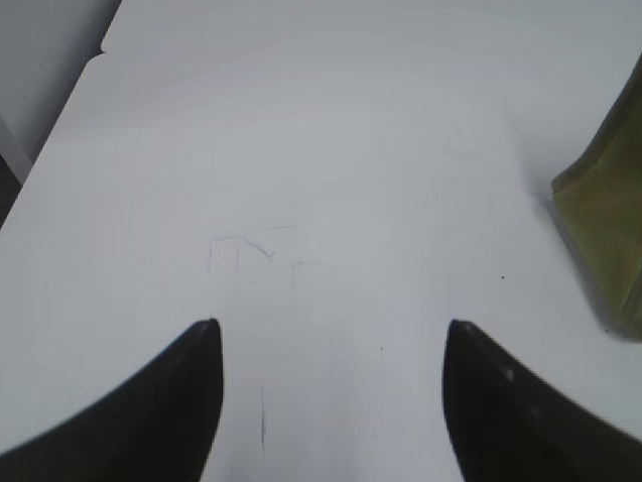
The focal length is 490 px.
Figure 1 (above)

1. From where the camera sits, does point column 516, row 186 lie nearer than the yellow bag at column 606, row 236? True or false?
false
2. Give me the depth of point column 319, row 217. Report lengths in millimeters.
456
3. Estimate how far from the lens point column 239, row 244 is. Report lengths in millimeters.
438
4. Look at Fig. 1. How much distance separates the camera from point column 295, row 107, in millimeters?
556
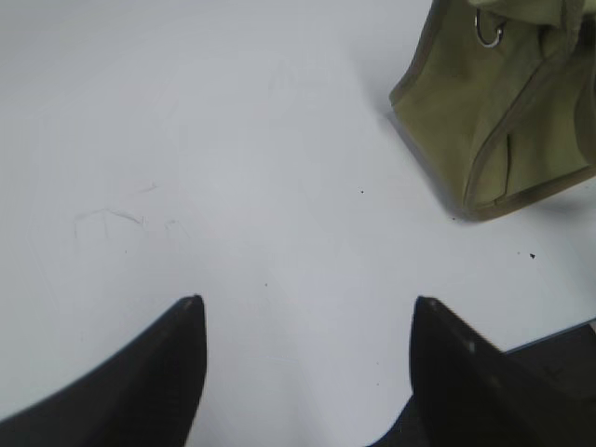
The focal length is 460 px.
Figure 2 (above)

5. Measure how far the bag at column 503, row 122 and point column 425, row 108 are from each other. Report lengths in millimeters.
95
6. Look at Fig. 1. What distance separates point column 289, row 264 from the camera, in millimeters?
424
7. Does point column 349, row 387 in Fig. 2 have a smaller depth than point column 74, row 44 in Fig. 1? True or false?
true
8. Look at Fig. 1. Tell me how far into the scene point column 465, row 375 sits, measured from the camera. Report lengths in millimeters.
104
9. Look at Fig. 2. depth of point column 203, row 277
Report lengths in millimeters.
366
